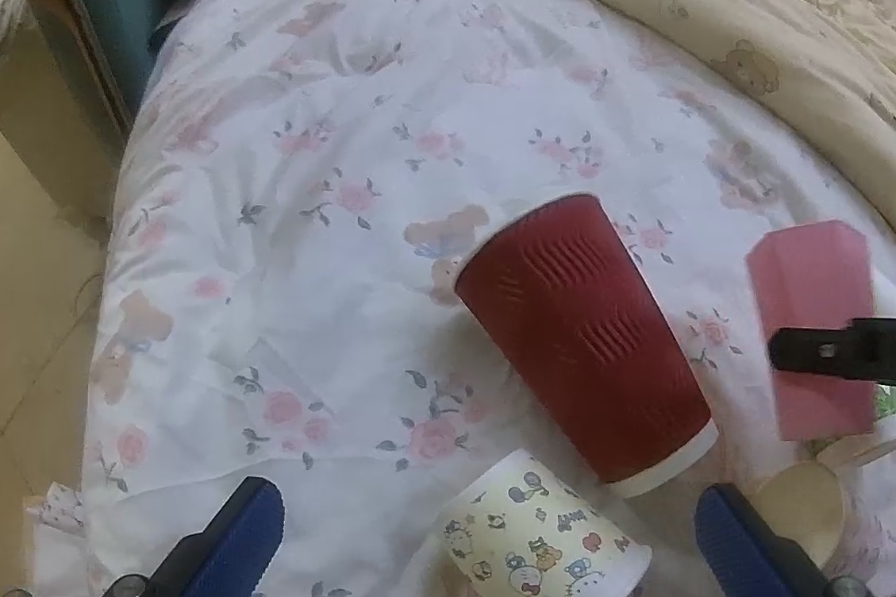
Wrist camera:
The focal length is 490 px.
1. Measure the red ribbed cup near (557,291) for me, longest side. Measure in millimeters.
Estimated 126 millimeters.
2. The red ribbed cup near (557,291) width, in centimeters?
Something like 6.8 centimeters.
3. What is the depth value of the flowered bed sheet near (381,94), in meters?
Depth: 0.322 meters.
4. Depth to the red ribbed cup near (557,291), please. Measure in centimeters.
Approximately 20.1 centimeters.
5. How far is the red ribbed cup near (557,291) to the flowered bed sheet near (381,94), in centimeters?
Roughly 23.0 centimeters.
